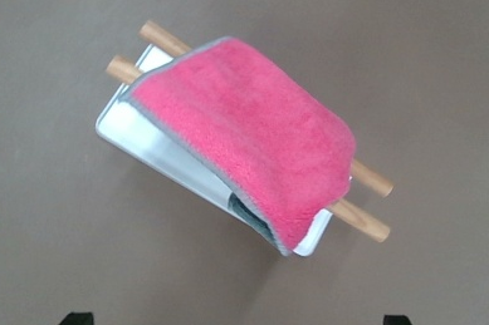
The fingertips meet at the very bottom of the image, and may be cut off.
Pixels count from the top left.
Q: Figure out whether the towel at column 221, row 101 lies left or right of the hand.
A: left
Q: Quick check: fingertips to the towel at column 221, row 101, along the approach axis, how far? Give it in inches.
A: 7.6
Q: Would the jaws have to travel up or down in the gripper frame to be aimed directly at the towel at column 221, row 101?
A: up
